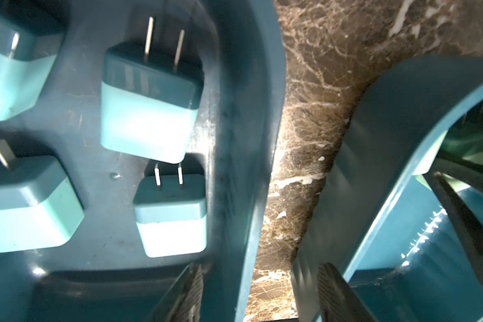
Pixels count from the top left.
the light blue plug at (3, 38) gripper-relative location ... Left by 9 cm, up by 9 cm, forward by 3 cm
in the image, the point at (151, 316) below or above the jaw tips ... Below
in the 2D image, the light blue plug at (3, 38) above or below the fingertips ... Above
